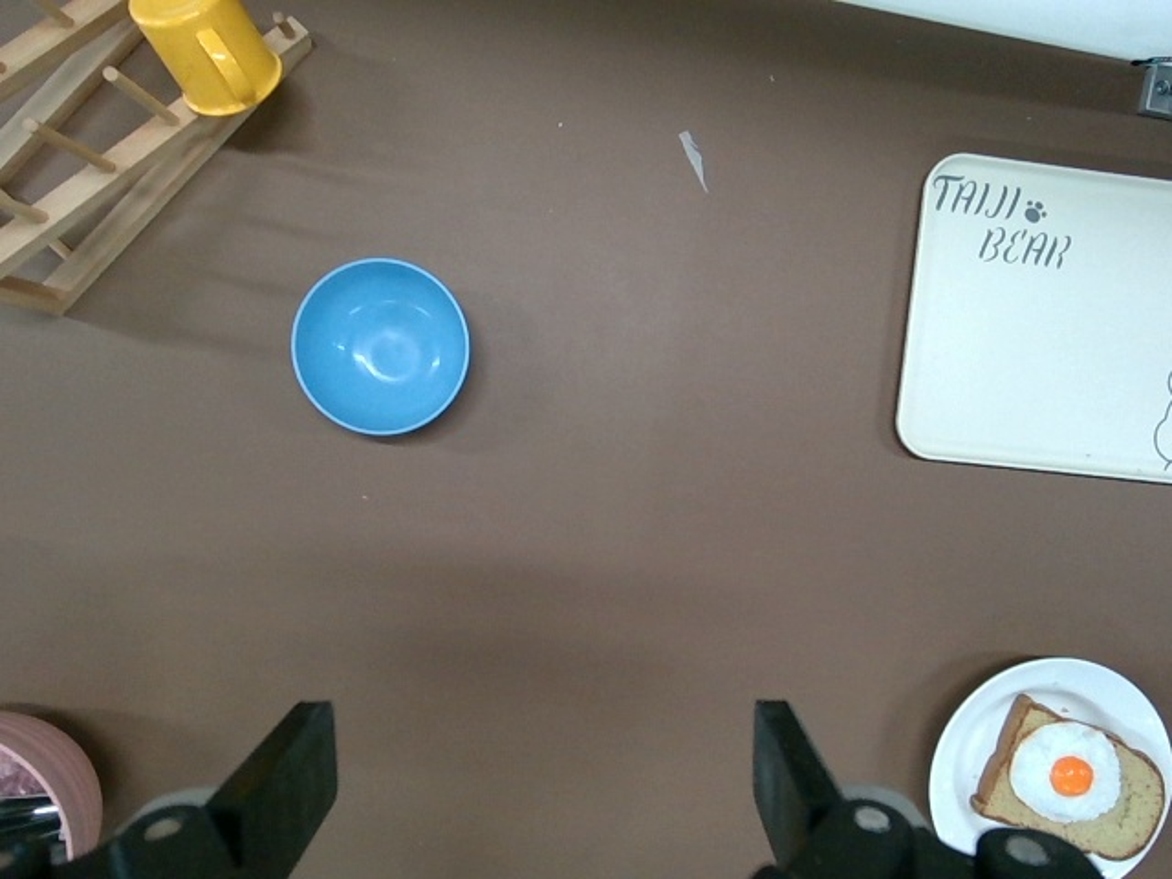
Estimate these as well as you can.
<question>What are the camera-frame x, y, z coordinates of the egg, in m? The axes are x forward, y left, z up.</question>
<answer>(0.605, -0.407, -0.276)</answer>
